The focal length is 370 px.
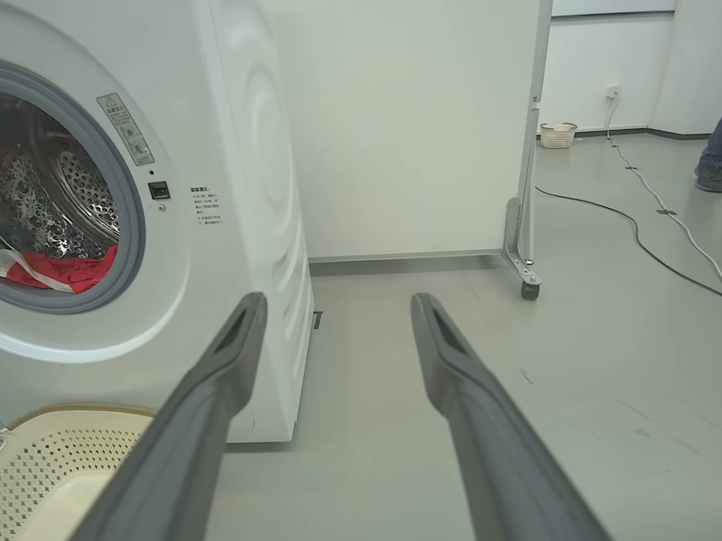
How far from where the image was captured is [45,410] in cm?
53.1

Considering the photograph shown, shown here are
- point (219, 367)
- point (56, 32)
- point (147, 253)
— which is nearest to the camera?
point (219, 367)

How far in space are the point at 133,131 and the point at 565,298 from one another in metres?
1.063

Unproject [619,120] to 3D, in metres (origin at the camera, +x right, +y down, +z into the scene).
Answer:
(2.044, -1.192, 3.169)

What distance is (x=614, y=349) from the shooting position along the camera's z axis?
854 millimetres

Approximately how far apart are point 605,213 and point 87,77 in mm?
1836

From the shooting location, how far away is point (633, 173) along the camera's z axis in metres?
2.151

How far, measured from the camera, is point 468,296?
3.539 feet

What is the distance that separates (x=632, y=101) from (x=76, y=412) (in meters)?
3.951

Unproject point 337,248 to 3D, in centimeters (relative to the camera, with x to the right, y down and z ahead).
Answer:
(-7.6, -7.1, 112.0)

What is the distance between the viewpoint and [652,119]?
3.171 metres

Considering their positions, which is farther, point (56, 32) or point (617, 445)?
point (617, 445)

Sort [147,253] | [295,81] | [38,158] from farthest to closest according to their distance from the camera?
[295,81], [38,158], [147,253]

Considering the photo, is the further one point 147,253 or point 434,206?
point 434,206

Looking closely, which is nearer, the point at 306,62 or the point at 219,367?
the point at 219,367

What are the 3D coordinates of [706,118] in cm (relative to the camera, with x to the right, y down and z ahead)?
(244.2, -107.4, 281.4)

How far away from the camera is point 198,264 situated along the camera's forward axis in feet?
1.481

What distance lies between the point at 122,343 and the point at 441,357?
0.582 meters

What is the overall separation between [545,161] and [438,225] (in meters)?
1.847

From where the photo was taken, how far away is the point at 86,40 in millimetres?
349

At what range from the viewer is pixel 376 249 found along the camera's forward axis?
1.130 meters

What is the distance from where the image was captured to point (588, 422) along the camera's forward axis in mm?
673

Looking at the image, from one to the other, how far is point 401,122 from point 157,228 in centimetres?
71.9
